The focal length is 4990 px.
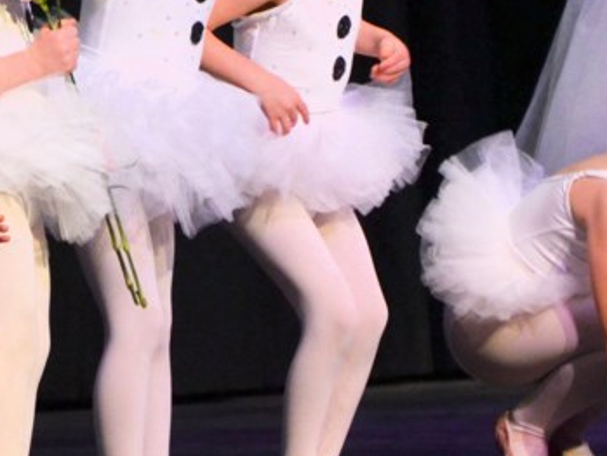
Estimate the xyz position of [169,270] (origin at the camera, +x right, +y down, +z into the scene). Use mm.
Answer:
(-216, 69, 8039)

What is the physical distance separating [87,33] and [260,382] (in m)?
5.40

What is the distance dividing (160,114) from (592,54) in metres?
1.43

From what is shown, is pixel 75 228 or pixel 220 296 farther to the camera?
pixel 220 296

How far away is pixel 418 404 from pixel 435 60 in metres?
1.58

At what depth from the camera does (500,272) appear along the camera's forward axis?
868 centimetres

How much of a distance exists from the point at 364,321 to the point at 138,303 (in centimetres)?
77

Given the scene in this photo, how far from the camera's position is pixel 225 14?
8291 mm

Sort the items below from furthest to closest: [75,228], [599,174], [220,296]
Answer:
[220,296] → [599,174] → [75,228]

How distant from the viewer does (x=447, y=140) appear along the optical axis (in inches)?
548

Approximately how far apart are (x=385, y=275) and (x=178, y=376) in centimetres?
112

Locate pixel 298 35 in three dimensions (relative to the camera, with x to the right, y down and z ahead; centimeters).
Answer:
(-1, -32, 840)

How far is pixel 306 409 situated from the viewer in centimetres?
820

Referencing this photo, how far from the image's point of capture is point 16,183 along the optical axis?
7106 mm

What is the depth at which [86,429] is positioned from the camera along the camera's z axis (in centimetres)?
1160

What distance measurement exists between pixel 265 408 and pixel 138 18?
478cm

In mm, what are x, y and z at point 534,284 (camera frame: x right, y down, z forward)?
(400, 98, 8638)

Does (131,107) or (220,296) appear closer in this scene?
(131,107)

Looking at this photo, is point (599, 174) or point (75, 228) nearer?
point (75, 228)

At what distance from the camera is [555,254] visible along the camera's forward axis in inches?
343

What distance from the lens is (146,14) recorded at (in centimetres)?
789

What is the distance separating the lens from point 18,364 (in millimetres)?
7126

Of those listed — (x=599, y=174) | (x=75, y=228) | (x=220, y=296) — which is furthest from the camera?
(x=220, y=296)
